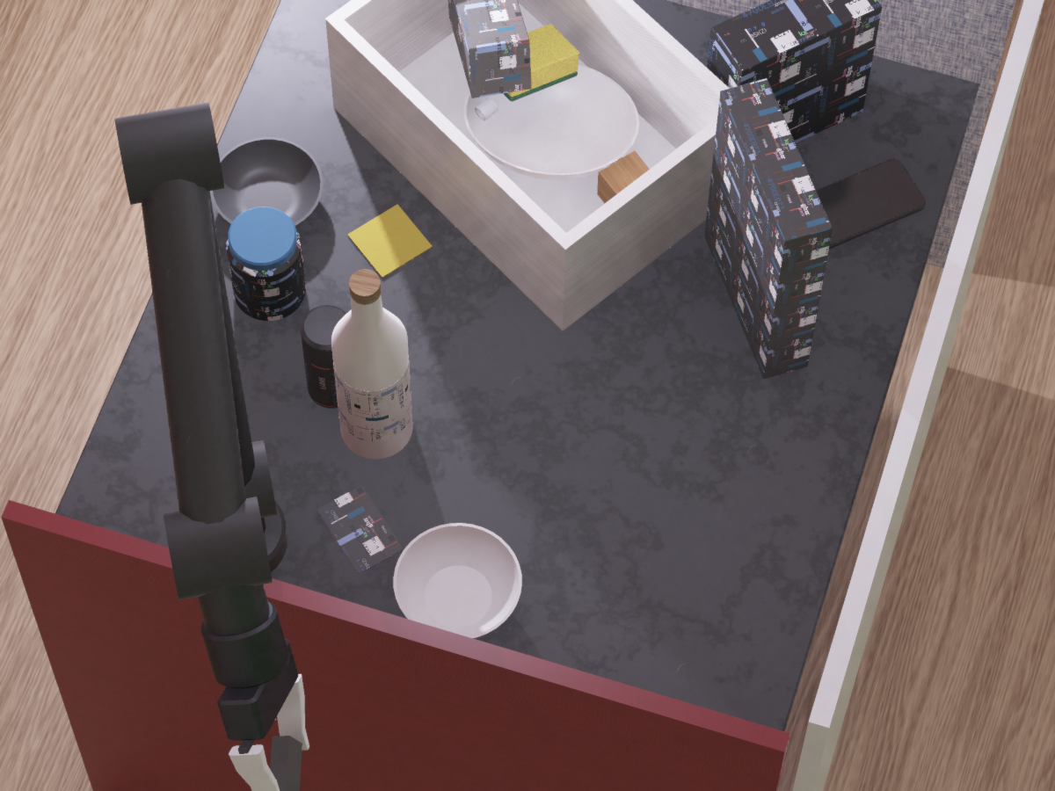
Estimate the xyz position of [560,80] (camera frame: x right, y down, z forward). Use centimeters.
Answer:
(3.6, -34.6, 335.5)

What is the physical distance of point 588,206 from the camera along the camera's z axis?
3332mm

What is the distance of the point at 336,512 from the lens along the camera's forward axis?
3159 mm

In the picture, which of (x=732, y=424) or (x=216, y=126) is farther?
(x=216, y=126)

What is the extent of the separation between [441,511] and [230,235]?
1.187ft

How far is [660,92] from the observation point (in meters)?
3.311

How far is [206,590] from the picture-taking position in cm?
261.4

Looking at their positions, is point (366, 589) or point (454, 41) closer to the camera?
point (366, 589)

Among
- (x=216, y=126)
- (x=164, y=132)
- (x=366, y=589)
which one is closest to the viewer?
(x=164, y=132)

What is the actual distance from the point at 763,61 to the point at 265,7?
4.081 feet

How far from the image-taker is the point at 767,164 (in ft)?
9.931

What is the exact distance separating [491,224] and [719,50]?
30.2 cm

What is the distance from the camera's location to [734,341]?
3.258m

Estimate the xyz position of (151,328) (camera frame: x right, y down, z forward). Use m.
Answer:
(-0.401, -0.072, 3.261)

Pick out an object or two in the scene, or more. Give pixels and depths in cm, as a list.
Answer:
- bottle (372, 373): 302.5 cm
- cap (486, 108): 332.4 cm

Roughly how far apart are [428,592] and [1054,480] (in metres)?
1.118

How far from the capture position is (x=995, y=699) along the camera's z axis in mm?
3772

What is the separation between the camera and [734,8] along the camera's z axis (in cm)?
370.6
